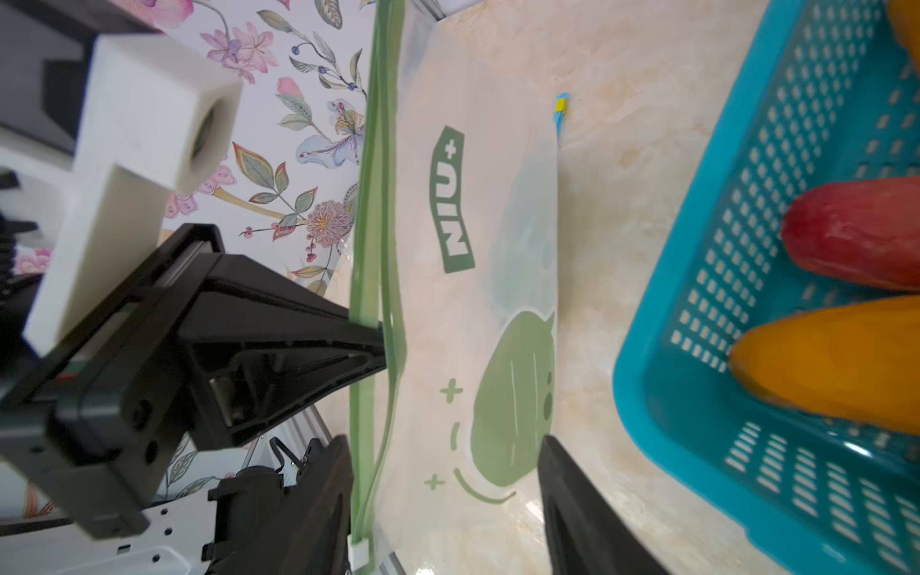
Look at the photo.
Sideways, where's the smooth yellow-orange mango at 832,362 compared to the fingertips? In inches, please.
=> Right: 6.6 inches
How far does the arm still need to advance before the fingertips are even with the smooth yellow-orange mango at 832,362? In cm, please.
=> 4.9 centimetres
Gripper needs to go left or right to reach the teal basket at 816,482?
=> Right
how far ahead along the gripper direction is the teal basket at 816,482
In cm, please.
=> 2.9 centimetres
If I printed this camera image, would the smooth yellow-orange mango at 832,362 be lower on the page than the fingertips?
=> No
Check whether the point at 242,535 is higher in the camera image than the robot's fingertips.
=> No
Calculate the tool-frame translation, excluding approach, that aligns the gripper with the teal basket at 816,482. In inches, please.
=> Right: 6.4 inches, then down: 2.1 inches
